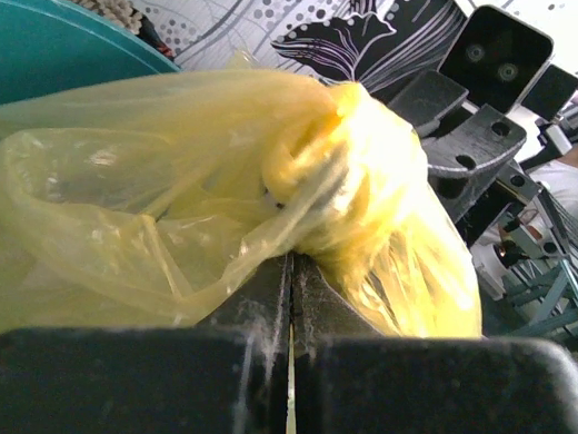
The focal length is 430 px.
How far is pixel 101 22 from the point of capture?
25.2cm

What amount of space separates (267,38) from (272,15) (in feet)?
0.139

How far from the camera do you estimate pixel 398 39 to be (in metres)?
0.733

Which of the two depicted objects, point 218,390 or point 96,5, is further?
point 96,5

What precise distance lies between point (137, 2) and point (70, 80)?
2.057 feet

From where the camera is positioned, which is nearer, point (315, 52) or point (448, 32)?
point (448, 32)

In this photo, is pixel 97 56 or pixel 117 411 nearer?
pixel 117 411

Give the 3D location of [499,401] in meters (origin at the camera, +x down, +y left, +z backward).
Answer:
(0.014, -0.016, -0.031)

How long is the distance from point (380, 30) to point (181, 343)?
0.789m

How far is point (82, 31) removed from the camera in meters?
0.249

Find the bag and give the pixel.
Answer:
[163, 211]

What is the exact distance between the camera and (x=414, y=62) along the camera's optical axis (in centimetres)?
74.9

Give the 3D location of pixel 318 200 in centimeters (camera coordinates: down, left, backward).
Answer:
(-0.5, -0.8, -12.2)

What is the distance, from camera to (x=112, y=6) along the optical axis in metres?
0.639

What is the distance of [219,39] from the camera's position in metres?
0.800

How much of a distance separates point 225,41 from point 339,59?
0.218 meters

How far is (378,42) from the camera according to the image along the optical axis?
74.4 cm

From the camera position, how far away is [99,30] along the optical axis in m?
0.254
